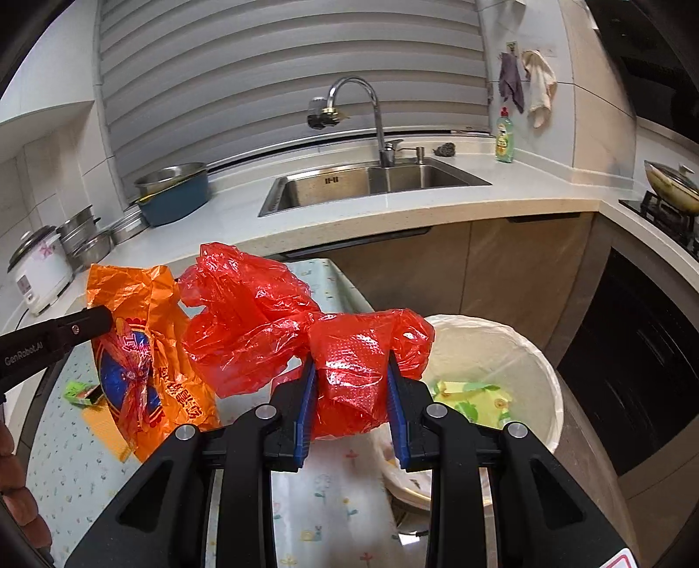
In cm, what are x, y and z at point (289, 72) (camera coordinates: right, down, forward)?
(-22.6, -81.0, 72.7)

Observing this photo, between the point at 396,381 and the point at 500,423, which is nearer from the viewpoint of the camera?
the point at 396,381

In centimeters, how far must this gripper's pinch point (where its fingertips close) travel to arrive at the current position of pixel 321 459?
14.3

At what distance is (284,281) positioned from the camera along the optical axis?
5.46 inches

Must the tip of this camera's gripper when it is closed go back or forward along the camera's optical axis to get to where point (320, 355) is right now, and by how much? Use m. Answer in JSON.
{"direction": "back", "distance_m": 0.021}

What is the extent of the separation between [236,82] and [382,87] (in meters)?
0.555

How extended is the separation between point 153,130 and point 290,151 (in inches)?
24.11

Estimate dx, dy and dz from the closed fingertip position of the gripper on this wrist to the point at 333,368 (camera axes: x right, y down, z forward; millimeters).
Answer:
(-8, -7, -25)

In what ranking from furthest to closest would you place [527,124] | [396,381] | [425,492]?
[527,124], [425,492], [396,381]

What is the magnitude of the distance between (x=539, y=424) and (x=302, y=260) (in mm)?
478

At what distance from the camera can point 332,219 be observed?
479mm

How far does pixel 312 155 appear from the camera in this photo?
2.959ft

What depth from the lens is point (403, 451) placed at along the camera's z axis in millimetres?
64

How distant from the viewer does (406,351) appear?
0.124 m

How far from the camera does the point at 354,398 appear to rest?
0.319 feet

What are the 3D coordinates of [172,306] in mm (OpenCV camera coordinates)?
(-119, 9, 152)

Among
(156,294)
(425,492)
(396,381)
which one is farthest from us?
(425,492)

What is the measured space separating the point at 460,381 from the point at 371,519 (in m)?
0.293

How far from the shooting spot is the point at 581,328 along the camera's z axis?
72.3cm

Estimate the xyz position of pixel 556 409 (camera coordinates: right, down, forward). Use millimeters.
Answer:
(231, 130, 219)

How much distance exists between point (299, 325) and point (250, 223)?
1.581 ft

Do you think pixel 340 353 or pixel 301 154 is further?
pixel 301 154

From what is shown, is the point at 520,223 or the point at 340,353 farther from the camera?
the point at 520,223

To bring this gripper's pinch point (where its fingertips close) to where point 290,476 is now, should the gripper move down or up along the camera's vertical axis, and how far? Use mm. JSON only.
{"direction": "down", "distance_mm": 128}

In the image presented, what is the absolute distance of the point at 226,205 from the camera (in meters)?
0.713

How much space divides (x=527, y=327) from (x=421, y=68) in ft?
3.518

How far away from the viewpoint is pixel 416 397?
3.31 inches
